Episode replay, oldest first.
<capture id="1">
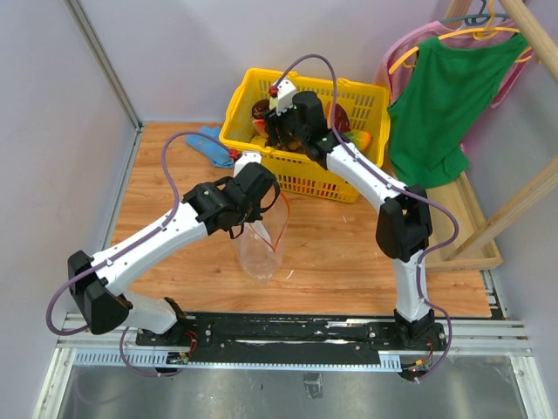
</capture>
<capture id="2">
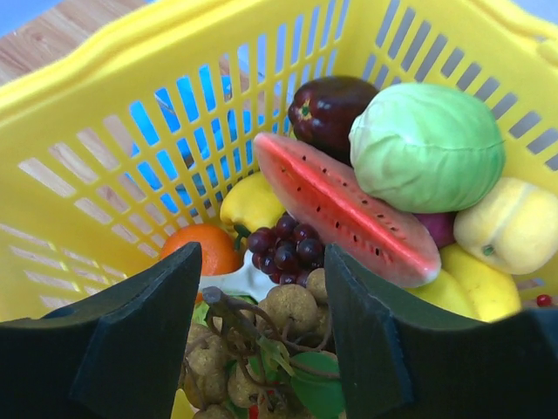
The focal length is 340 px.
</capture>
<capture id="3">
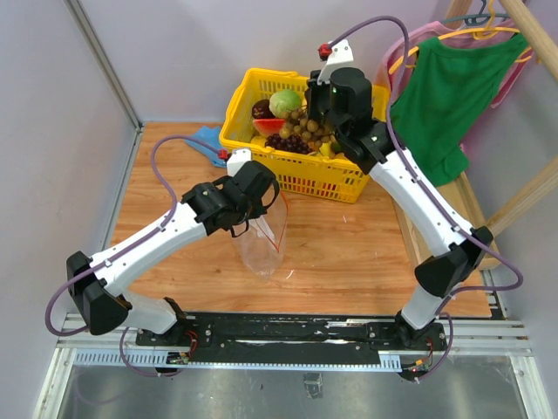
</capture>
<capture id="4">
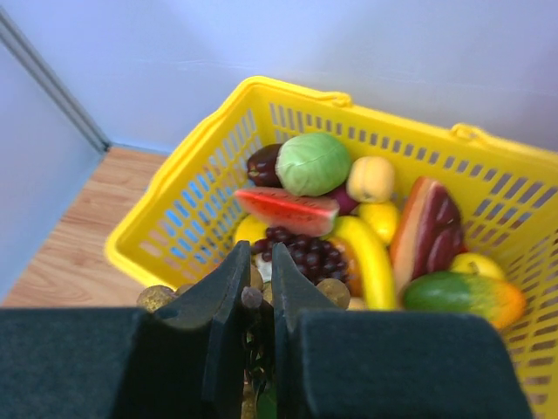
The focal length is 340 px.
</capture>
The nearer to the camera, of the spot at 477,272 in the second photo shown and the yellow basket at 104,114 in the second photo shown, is the yellow basket at 104,114 in the second photo shown.
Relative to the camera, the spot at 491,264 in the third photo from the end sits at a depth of 9.4 inches.
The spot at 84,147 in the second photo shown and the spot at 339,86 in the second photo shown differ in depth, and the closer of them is the spot at 84,147 in the second photo shown.
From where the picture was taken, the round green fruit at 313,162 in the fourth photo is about 16.8 inches away.
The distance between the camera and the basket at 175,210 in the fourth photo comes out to 17.1 inches.
